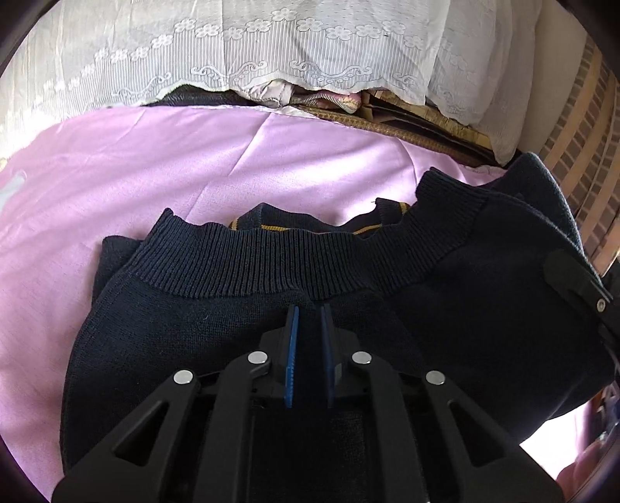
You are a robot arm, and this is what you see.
(1) Compute the depth of the bed at (194,162) in camera coordinates.
(A) 9.8in (B) 17.3in
Solution: A
(2) How much deeper does the spot at (221,215) sit in the image than the ribbed hem at (247,262)?
(A) 0.9in (B) 3.4in (C) 2.2in (D) 1.4in
Solution: C
(3) Work out whether the spot at (204,191) or the spot at (341,159) is the more distant one.
(A) the spot at (341,159) (B) the spot at (204,191)
Solution: A
(4) What depth does the camera see the spot at (128,185) at?
(A) 3.5in (B) 2.4in (C) 7.7in (D) 5.2in
Solution: C
(5) How far away does the spot at (360,126) sit from the point where this was shot?
(A) 30.1in (B) 19.0in
Solution: B
(6) Where along the depth axis is the spot at (124,347), counting from the camera?
(A) 0.9in (B) 1.8in (C) 3.7in
Solution: C
(7) What depth would a depth sensor at the camera report for the spot at (123,293)?
(A) 2.3in (B) 4.3in
Solution: B
